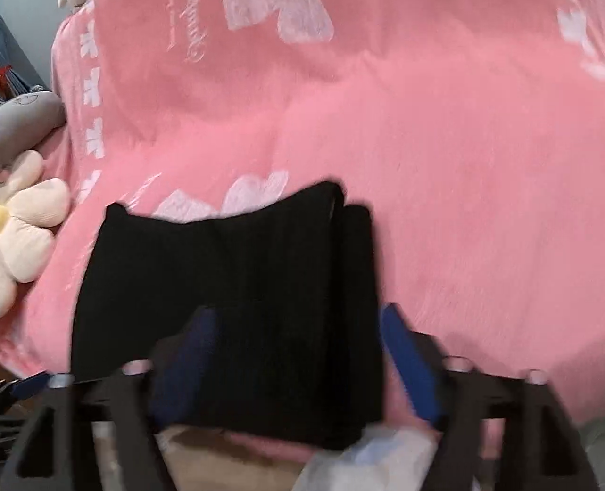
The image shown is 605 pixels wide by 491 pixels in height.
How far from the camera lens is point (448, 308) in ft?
0.54

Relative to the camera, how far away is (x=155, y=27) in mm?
458

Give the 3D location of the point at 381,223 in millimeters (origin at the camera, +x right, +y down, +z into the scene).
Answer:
(63, -17, 227)

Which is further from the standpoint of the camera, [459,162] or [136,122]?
[136,122]

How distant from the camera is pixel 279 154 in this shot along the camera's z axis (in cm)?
37.5

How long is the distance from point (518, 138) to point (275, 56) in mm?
436

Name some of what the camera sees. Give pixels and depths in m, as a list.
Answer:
- pants (232, 301): 0.208 m

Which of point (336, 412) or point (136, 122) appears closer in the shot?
point (336, 412)

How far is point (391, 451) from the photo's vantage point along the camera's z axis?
5.35 inches

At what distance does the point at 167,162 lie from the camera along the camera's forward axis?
47.6cm

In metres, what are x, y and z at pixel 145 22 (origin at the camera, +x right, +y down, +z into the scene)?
(-0.361, -0.511, 0.455)

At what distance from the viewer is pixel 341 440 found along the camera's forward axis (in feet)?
0.46

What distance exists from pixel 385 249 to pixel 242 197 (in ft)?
0.68

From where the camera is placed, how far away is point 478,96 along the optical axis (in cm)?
25.9

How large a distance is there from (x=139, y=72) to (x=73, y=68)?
31.6 cm

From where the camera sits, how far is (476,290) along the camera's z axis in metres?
0.16

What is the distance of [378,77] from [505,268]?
34.0 cm

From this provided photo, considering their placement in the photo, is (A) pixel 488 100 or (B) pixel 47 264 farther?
(B) pixel 47 264
